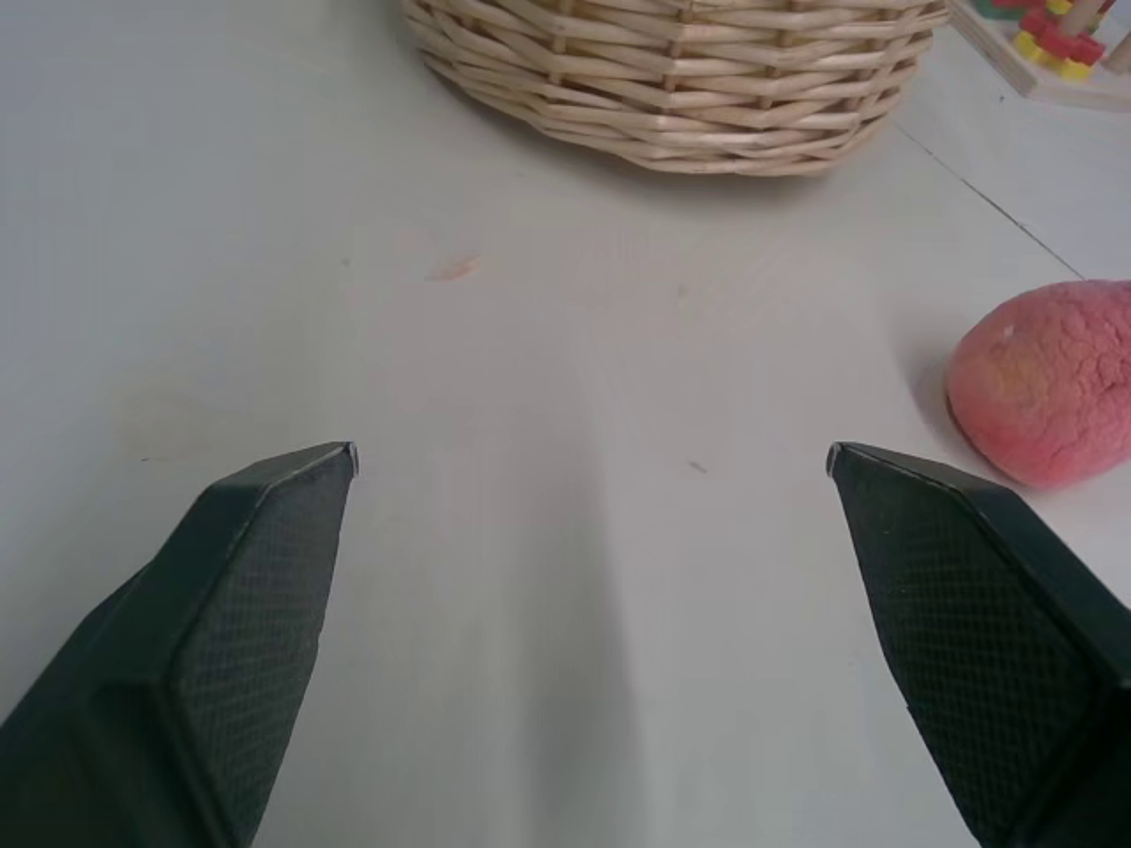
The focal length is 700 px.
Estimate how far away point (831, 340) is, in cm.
23.6
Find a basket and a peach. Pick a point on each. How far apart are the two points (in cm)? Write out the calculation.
Basket: pixel (681, 80), depth ≈ 20.5 cm
Peach: pixel (1047, 378), depth ≈ 18.9 cm
Difference across the image ≈ 13.2 cm
Depth difference = 20.5 - 18.9 = 1.6 cm
Total distance = √(difference across the image² + depth difference²) = √(13.2² + 1.6²) = 13.3 cm
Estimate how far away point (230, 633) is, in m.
0.06
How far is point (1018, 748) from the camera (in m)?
0.06
